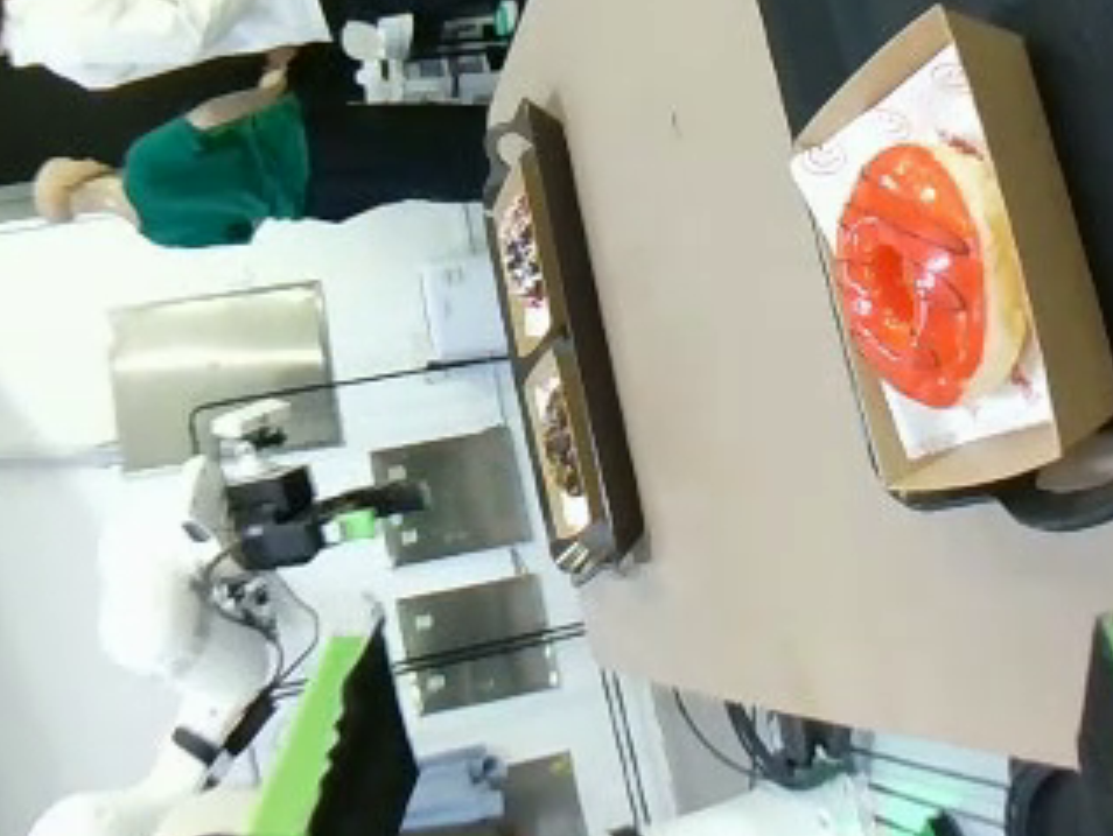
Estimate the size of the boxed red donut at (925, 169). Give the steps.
Actual size ≈ 14.8 cm
Edges: (889, 39), (1013, 473)
Size in the image = √((1013 - 889)² + (473 - 39)²) = 451 px
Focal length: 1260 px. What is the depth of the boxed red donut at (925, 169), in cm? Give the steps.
Depth = focal length · actual size / size in the image = 1260 · 14.8 / 451 = 41.3 cm
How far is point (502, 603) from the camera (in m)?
4.569
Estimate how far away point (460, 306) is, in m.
4.715
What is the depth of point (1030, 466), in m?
0.374
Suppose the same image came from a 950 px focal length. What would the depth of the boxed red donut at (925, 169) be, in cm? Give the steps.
Depth = focal length · actual size / size in the image = 950 · 14.8 / 451 = 31.2 cm
